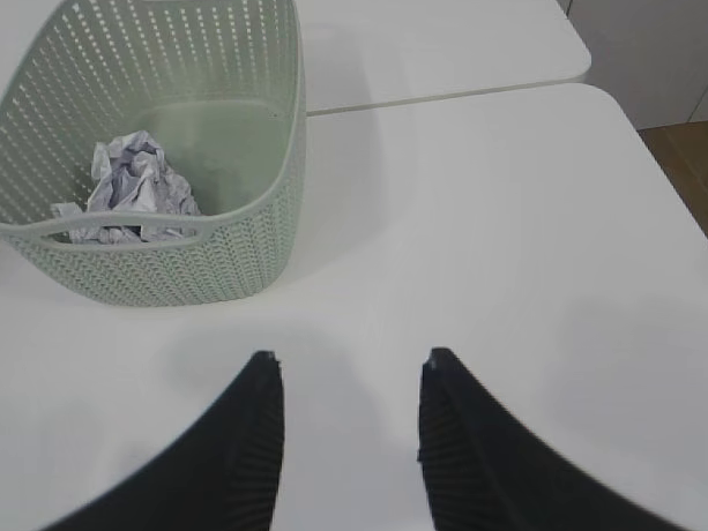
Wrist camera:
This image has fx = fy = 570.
range to point (x=654, y=369) = 29.6 cm.
the crumpled waste paper at (x=132, y=184) distance from lens = 32.7 cm.
point (x=698, y=118) depth from viewpoint = 128.9 cm.
the basket at (x=156, y=269) camera distance = 27.5 cm.
